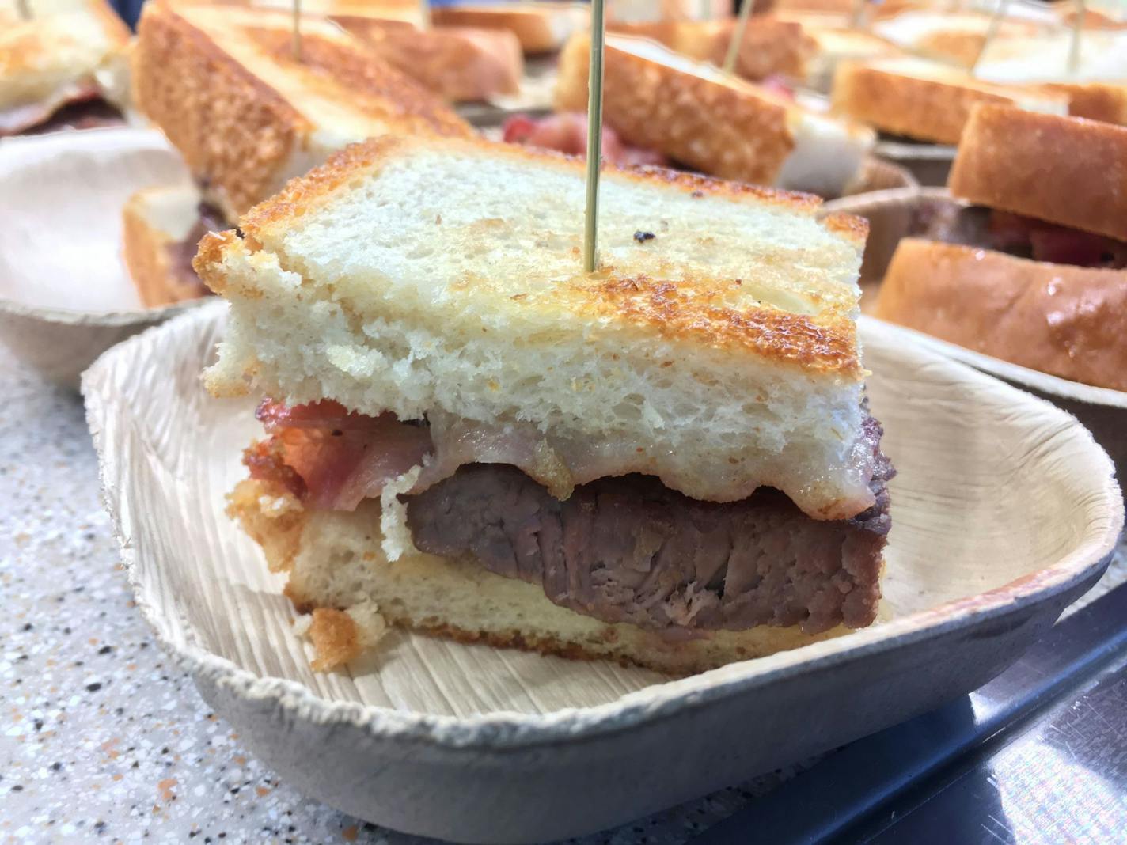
Looking through the camera, the sliced steak is about 139 millimetres away.
Measured from the camera, the sandwich at (550, 406) is 133 millimetres away.
Relative to the camera, the top bread slice at (555, 334) sits at a depth of 129 millimetres.
In reality, the sandwich at (550, 406) is 75 millimetres wide.
